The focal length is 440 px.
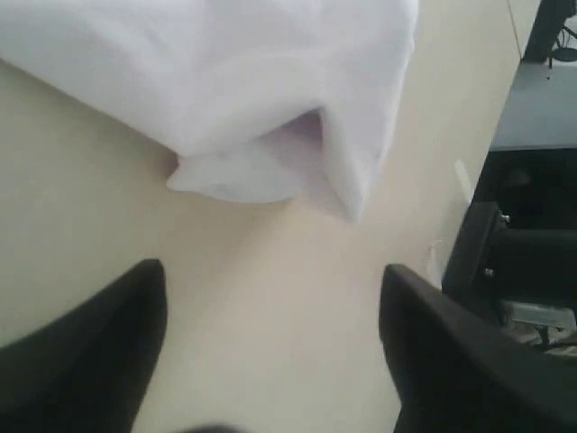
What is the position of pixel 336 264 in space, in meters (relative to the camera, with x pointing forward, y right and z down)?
(0.283, 0.032, 0.044)

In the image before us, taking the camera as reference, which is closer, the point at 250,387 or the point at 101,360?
the point at 101,360

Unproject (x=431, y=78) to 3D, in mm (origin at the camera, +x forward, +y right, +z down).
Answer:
(404, 131, -106)

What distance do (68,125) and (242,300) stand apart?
0.113 meters

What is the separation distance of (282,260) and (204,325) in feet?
0.194

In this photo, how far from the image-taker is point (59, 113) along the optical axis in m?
0.160

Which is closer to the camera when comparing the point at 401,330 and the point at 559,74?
the point at 401,330

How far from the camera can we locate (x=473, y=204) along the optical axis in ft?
1.507

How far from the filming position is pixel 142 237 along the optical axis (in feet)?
0.598

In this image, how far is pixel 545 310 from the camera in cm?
40.6

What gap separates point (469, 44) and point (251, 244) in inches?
14.97

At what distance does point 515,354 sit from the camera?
75mm

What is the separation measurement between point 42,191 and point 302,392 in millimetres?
177

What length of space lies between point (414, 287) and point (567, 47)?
1.244m

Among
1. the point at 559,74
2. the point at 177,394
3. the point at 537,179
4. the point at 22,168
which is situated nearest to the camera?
the point at 22,168

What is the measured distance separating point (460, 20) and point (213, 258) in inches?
15.47

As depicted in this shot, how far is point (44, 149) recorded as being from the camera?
0.156 metres

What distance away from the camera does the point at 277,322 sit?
0.239 metres

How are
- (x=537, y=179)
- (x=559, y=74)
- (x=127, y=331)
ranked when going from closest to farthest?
(x=127, y=331) → (x=559, y=74) → (x=537, y=179)

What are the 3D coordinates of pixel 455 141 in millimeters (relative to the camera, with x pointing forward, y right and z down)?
(444, 168, -55)

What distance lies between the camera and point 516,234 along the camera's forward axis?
422 mm

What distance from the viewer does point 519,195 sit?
58.07 inches
